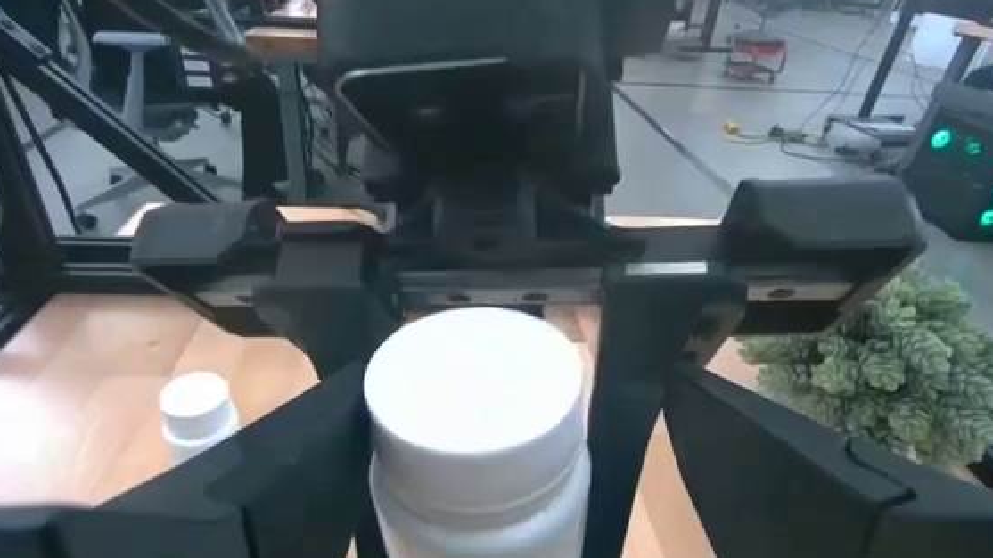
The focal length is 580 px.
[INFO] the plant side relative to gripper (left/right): Right
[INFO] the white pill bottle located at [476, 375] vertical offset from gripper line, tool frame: Up: 1.2cm
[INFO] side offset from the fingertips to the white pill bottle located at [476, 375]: Left: 1.0cm
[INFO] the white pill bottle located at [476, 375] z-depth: 9.3cm
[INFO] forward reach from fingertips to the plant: 17.4cm
